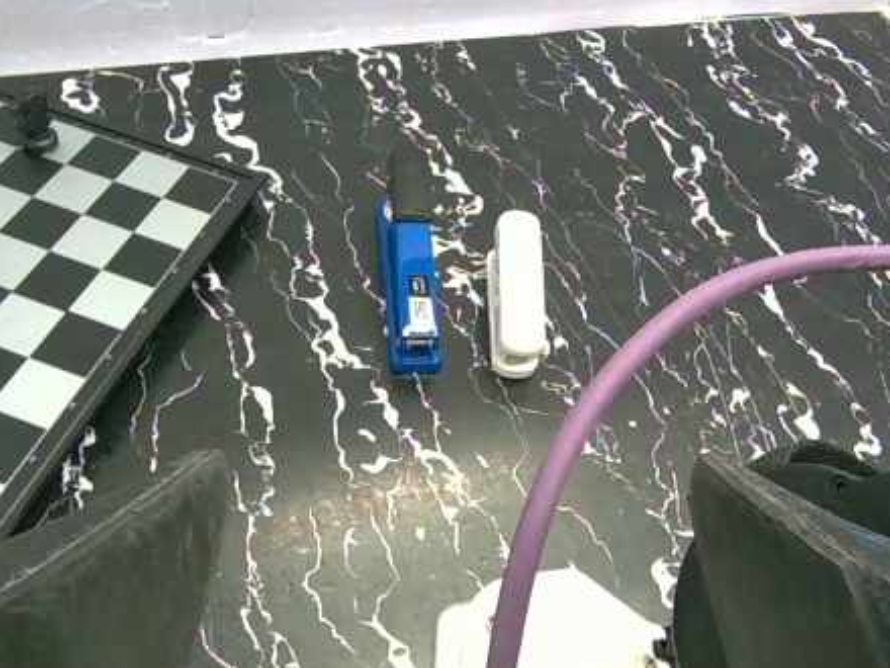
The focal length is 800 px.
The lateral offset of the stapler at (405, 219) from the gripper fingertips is 3.9 centimetres to the left.
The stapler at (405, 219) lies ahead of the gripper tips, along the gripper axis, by 31.7 centimetres.
